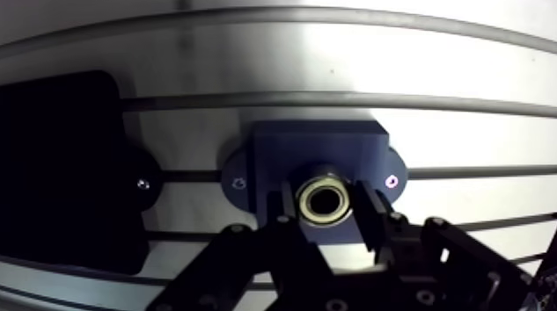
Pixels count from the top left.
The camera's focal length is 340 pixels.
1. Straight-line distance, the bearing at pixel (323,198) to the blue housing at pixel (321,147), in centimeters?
2.8 cm.
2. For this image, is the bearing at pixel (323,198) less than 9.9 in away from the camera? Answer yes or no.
Yes.
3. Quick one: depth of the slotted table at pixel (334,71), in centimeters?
18.8 cm.
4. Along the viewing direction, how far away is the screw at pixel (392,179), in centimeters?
20.7 cm.
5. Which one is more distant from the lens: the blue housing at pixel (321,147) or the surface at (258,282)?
The surface at (258,282).
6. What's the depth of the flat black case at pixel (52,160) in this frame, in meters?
0.199 m.
